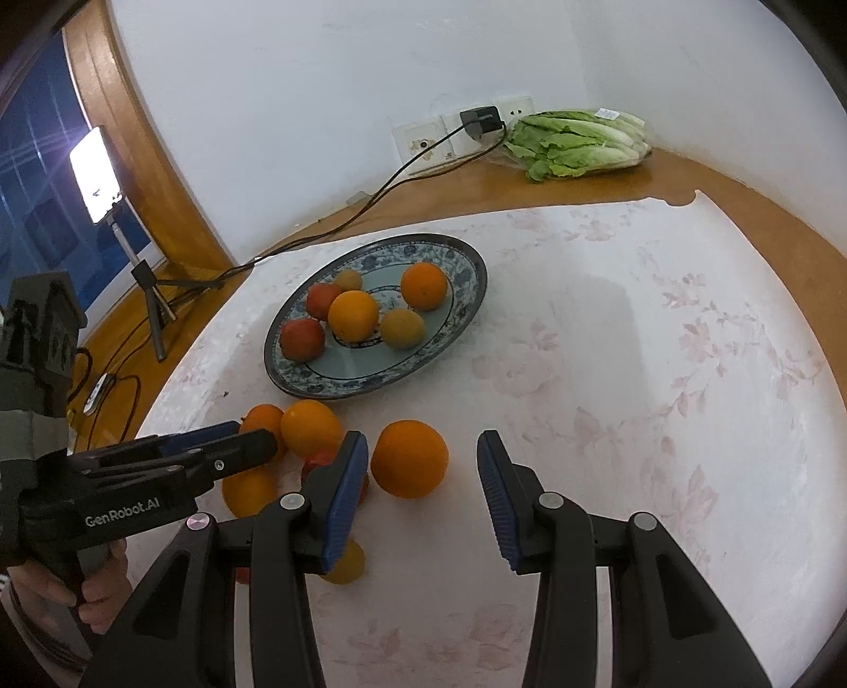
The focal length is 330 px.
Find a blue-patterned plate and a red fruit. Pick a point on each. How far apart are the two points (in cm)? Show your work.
Blue-patterned plate: pixel (348, 369), depth: about 20.9 cm
Red fruit: pixel (301, 337), depth: about 20.6 cm
Gap in the image plane: about 3.8 cm
Depth gap = 20.9 - 20.6 = 0.3 cm
Total distance = sqrt(gap in the image plane^2 + depth gap^2) = sqrt(3.8^2 + 0.3^2) = 3.8 cm
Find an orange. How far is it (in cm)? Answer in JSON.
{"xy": [410, 457], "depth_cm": 12.9}
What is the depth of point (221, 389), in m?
0.25
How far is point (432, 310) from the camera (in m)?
0.22
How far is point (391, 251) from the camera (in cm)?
28.5
